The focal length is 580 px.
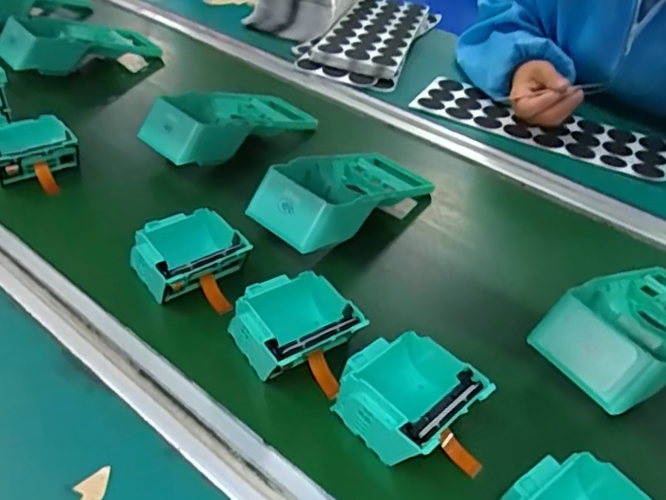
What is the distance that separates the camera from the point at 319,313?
0.433 m

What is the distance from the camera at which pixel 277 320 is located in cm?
42.4

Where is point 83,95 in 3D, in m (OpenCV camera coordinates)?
(-0.302, -0.187, 0.704)

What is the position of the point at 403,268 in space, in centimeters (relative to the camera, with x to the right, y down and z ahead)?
(6.2, 1.6, 51.9)

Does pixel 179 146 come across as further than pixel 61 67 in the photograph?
No

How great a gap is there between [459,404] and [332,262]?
0.632 ft

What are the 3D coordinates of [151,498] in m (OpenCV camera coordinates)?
(-0.102, 0.140, 0.328)

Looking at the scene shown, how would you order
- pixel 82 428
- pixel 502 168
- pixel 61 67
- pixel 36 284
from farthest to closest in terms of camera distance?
pixel 61 67 > pixel 502 168 > pixel 36 284 > pixel 82 428

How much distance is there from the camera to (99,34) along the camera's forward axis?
78.8 cm

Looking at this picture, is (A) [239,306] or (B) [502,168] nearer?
(A) [239,306]

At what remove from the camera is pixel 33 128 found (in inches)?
22.50

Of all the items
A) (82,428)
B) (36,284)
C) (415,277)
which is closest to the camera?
(82,428)

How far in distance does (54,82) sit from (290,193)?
408 mm

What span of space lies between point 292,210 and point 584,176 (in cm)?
35.0

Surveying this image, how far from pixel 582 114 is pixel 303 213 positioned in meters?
0.462

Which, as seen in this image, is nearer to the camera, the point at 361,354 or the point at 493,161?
the point at 361,354

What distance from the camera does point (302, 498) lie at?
1.098 feet

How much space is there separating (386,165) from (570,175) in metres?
0.212

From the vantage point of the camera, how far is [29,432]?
0.350 metres

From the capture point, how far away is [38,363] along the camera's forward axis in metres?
0.390

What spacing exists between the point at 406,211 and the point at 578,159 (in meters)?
0.231

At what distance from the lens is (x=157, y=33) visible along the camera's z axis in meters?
0.924

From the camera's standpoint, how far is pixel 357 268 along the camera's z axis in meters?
0.515
